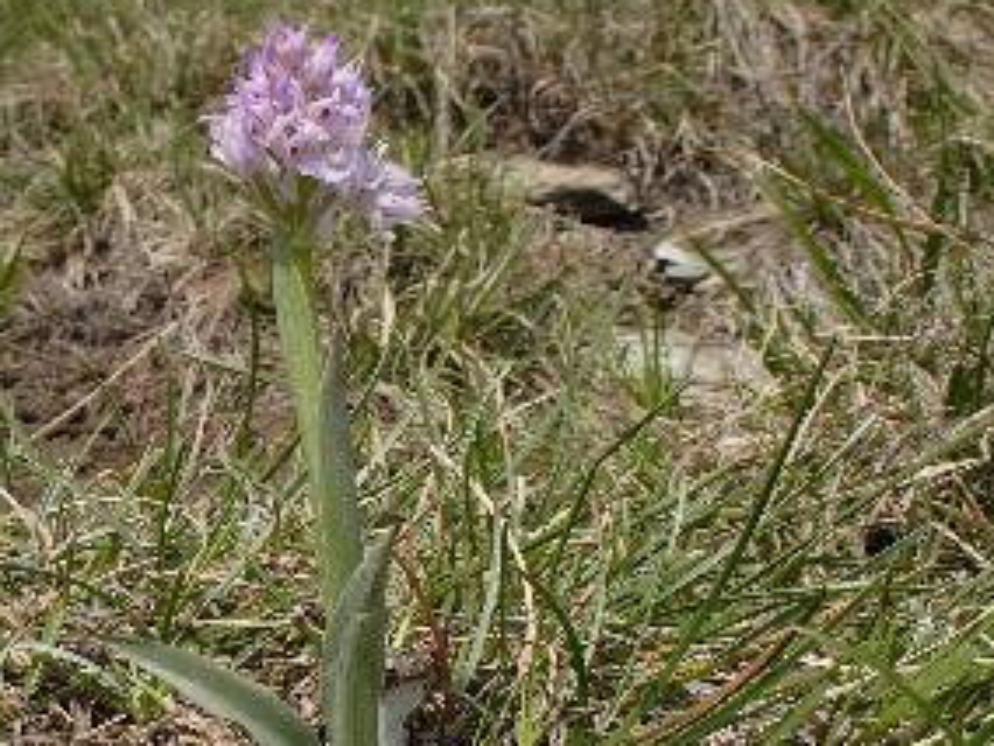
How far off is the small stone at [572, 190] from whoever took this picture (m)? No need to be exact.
0.73

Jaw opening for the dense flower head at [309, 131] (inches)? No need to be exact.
1

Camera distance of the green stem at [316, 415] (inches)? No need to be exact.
15

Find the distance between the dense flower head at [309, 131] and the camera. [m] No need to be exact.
0.38

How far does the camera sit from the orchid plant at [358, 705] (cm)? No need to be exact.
38

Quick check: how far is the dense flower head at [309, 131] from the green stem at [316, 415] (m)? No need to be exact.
0.05

